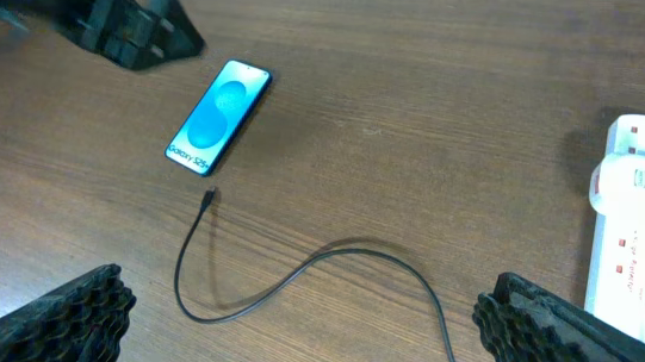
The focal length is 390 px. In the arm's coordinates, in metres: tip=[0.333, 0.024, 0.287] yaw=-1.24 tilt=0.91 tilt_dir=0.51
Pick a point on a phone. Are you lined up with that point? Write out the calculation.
Phone: at (196, 149)
Going straight down, the gripper lands at: (383, 328)
Gap right in the image: about -0.215 m
Gap up in the image: about 0.201 m
Image right, in the arm's axes = (cos(yaw), sin(yaw)) = (cos(-1.24), sin(-1.24)) = (0.325, -0.946)
Image up, in the arm's axes = (-sin(yaw), cos(yaw)) = (0.946, 0.325)
Move = gap right * image right + gap up * image up = -0.215 * (0.325, -0.946) + 0.201 * (0.946, 0.325) = (0.120, 0.269) m
New position = tip + move = (0.333, 0.024) + (0.120, 0.269) = (0.453, 0.293) m
Length of the move = sqrt(0.120^2 + 0.269^2) = 0.295 m
Lined up (within 0.02 m)? 0.295 >= 0.02, so no
